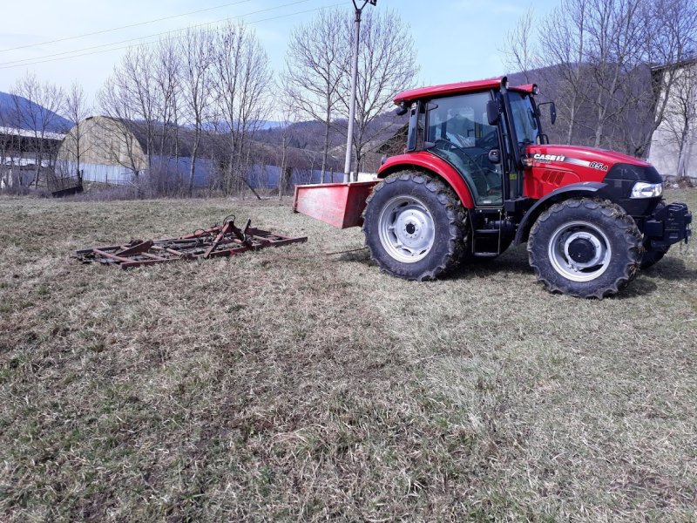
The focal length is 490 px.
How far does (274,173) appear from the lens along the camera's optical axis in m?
28.9

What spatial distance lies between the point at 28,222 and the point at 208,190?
48.4 ft

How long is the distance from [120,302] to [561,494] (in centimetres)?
368

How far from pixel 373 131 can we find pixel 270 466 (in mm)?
21402

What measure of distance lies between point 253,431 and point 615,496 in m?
1.58

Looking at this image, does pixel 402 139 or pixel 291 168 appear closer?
pixel 402 139

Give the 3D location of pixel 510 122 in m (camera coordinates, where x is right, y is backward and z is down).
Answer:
(1.64, -4.91, -1.40)

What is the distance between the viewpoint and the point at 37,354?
3.17 meters

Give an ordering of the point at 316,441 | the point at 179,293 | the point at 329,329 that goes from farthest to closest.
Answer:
the point at 179,293 > the point at 329,329 > the point at 316,441

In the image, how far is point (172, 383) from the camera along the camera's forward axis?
279cm

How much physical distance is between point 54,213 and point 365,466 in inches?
403

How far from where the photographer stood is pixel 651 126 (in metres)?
21.8

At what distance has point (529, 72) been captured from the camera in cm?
2066

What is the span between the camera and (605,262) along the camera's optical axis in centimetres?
445

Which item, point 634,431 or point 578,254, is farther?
point 578,254

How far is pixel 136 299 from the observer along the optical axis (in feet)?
14.2

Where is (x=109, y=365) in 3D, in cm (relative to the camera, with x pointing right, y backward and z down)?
(-150, -306, 65)

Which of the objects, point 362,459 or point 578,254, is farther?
point 578,254

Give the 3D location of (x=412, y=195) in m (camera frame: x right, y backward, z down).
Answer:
(0.70, -5.29, -0.71)

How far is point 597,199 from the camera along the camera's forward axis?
177 inches

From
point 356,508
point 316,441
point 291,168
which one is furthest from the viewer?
point 291,168

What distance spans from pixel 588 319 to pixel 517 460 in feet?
7.08

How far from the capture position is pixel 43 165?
84.6 ft
